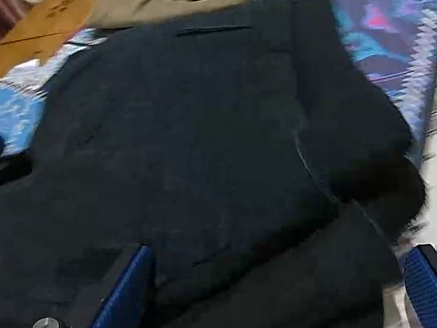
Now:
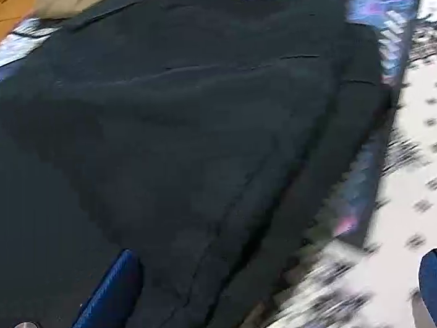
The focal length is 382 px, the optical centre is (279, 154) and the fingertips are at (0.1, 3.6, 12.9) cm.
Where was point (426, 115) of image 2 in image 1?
out of view
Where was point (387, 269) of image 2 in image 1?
[435, 206]
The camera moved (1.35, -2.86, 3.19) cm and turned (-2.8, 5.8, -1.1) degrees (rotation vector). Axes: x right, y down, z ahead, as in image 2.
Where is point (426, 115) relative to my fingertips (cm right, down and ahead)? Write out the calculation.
In image 1: out of view, so can't triangulate
Depth ≈ 21.8 cm
Right of the camera ≈ 8.9 cm
Down from the camera ≈ -2.4 cm
Offset = (right, down, depth) - fingertips = (8.9, -2.4, 21.8) - (0.1, 3.6, 12.9) = (8.8, -6.0, 8.9) cm
Is that point where the fingertips would close? no
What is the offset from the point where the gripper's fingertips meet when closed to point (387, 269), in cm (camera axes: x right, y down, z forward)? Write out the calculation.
In image 1: (435, 206)
Lens distortion: significant, but it mostly cancels in the depth
Without the rotation = (435, 206) rotated by (2.8, -5.8, 1.1) degrees = (390, 188)
Shift in y = 188 - 269 = -81 px
Pixels from centre = 188 - 154 = 34 px
Depth = (focal length × move down - pixels from centre × move ahead) / shift = (382 × (-2.86) - 34 × 3.19) / (-81) = (-1092.52 - 108.46) / (-81) = -1200.98 / (-81) = 14.8 cm
Right of the camera ≈ 4.5 cm
Down from the camera ≈ 4.7 cm
Offset = (right, down, depth) - fingertips = (4.5, 4.7, 14.8) - (0.1, 3.6, 12.9) = (4.4, 1.1, 1.9) cm
Is that point where the fingertips would close? no
